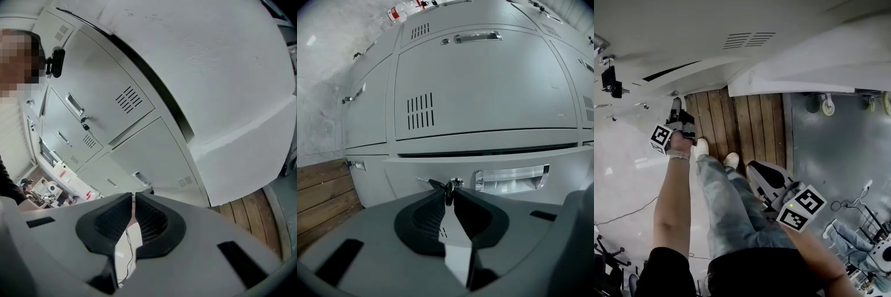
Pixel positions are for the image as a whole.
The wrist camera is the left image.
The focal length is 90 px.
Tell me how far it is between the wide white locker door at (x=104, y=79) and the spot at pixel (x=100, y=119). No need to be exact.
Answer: 142 mm
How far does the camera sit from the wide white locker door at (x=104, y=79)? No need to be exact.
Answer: 211 mm
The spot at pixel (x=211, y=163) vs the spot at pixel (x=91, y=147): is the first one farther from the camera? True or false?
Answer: false
